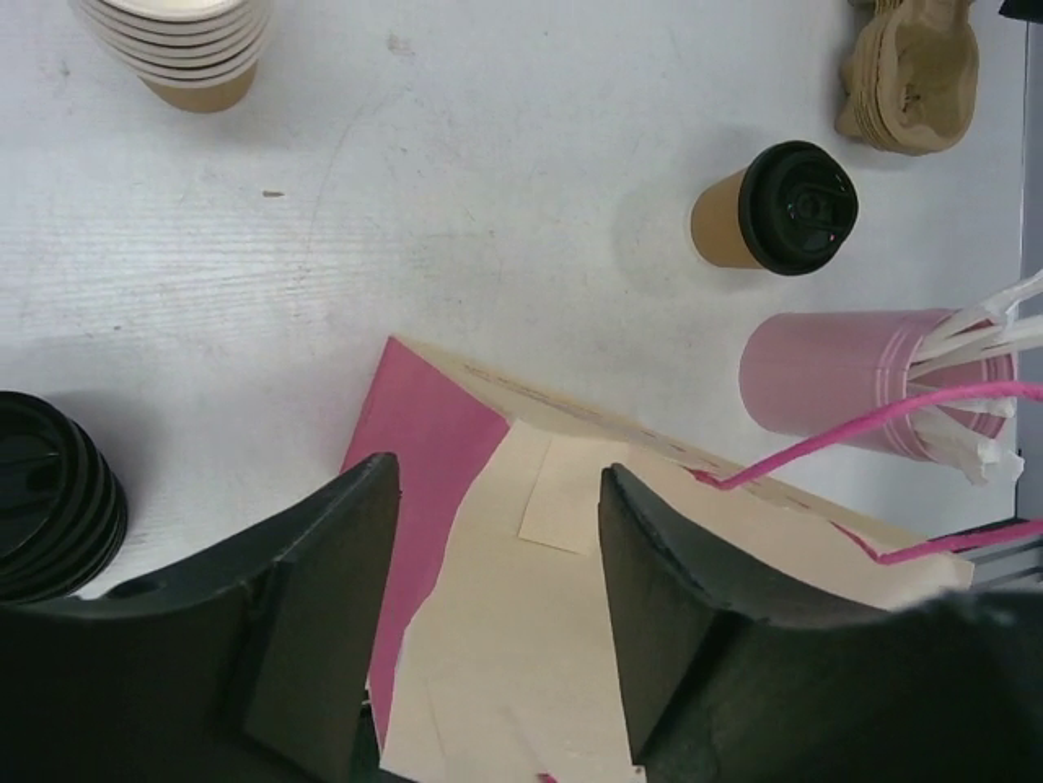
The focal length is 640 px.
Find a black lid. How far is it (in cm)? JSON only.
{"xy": [799, 203], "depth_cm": 42.1}
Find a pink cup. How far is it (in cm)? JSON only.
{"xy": [817, 371], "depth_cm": 46.3}
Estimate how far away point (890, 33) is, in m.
0.482
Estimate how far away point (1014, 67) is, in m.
0.619
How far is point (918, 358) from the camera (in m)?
0.408
